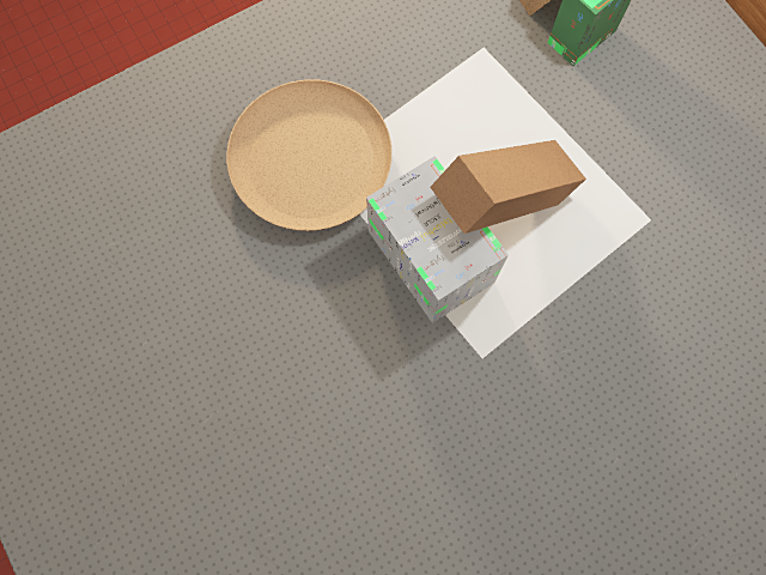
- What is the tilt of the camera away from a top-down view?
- 16 deg
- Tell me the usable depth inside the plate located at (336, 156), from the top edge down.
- 0.020 m
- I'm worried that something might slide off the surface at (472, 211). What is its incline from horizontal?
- 50 deg
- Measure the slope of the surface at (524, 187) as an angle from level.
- 41 deg
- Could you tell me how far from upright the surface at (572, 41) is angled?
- 0 deg
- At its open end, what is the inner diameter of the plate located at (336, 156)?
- 0.196 m
